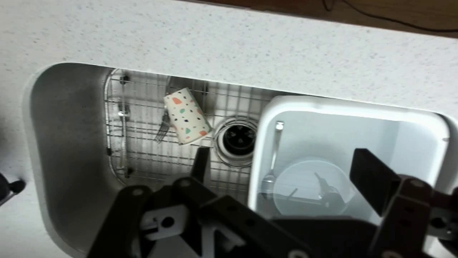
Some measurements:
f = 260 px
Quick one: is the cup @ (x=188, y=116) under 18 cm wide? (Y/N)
Y
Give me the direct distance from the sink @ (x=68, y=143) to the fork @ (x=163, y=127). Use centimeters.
20.2
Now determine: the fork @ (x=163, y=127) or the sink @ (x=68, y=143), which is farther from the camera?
fork
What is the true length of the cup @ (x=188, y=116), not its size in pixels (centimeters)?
11.2
